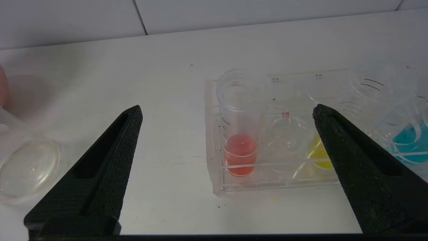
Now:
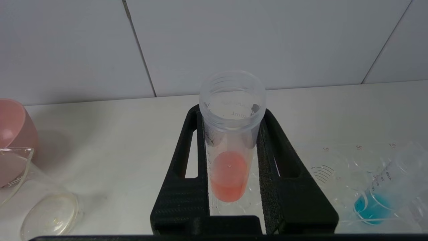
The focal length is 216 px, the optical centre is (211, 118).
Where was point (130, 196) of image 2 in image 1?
hidden
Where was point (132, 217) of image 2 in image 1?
hidden
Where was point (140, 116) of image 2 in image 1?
[128, 57]
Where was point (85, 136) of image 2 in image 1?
[65, 80]
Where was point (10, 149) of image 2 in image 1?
out of view
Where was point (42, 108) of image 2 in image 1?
[15, 53]
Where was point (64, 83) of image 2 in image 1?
[33, 18]
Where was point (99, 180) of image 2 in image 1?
[83, 127]
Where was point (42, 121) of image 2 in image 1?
[16, 66]
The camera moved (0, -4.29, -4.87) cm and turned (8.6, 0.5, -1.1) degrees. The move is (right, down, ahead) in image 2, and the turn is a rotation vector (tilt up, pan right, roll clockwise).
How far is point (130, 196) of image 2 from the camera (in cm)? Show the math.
Same point in image 1: hidden, so can't triangulate
Estimated depth ≈ 29.3 cm
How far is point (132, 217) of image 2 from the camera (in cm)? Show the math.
Same point in image 1: hidden, so can't triangulate
Estimated depth ≈ 27.5 cm
